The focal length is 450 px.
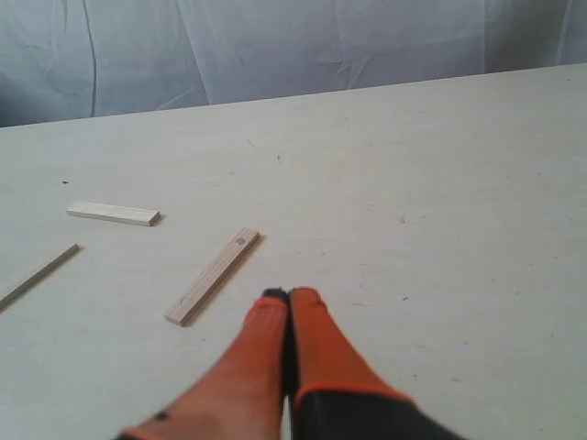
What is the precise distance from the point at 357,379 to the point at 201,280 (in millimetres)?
315

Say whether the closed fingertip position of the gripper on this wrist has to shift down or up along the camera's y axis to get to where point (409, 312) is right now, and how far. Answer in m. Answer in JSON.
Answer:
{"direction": "down", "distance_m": 0.047}

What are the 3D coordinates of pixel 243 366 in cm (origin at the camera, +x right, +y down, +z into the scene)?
(-0.8, 2.9, 7.9)

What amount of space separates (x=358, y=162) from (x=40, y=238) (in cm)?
33.8

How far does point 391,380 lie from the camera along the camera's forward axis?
0.28 metres

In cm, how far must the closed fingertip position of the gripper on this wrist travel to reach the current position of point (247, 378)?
4.6

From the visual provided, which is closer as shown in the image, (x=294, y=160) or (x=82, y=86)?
(x=294, y=160)

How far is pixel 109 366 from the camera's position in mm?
321

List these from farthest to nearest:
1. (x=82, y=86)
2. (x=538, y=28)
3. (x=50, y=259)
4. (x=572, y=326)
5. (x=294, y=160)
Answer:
(x=82, y=86), (x=538, y=28), (x=294, y=160), (x=50, y=259), (x=572, y=326)

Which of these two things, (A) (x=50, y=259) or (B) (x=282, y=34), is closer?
(A) (x=50, y=259)

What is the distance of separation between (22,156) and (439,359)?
0.60 metres

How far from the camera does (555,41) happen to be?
0.69 m

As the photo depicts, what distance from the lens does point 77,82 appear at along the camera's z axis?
0.82m

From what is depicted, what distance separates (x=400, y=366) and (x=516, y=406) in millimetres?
67

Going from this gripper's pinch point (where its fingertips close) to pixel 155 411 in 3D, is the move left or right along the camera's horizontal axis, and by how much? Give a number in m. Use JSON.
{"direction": "left", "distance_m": 0.086}

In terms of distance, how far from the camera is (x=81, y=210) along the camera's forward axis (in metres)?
0.49

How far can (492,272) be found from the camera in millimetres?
340

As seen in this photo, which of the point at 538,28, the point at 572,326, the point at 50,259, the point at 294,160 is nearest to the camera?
the point at 572,326

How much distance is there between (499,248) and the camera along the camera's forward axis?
360mm

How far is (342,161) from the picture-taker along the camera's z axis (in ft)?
1.65

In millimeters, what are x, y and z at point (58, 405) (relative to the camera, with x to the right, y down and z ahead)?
(-155, 135, 302)

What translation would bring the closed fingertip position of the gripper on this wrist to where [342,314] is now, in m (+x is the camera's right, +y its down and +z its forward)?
(0.037, 0.050, 0.207)

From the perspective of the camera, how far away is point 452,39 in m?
0.70

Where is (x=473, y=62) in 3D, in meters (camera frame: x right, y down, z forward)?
(0.285, -0.218, 0.716)

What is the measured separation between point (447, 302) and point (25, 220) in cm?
43.7

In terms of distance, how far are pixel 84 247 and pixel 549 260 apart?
40.5 cm

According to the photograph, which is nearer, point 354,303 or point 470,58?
point 354,303
